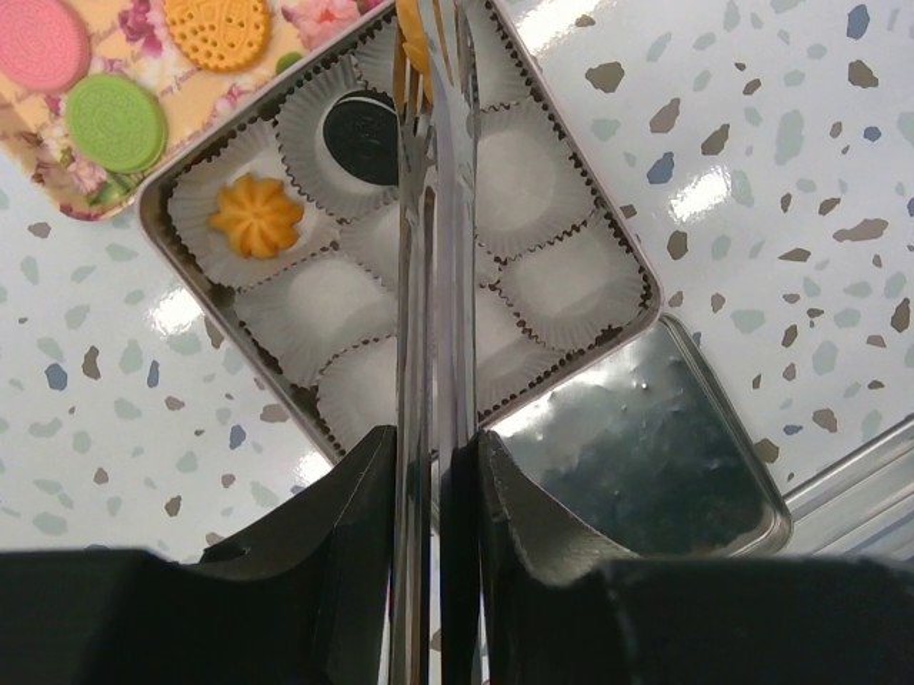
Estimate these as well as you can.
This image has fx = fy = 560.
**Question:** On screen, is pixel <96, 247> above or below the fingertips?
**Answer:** In the image, pixel <96, 247> is above the fingertips.

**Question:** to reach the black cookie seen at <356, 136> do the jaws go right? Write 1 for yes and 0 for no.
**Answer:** 0

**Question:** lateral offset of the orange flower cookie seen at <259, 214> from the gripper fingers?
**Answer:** Best guess: 93 mm left.

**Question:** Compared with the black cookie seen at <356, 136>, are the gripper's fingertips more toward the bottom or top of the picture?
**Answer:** The gripper's fingertips are nearer the bottom of the picture than the black cookie seen at <356, 136>.

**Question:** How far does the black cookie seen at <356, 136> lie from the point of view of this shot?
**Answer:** Somewhere near 258 mm.

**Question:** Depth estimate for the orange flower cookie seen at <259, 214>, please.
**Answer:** Looks like 275 mm.

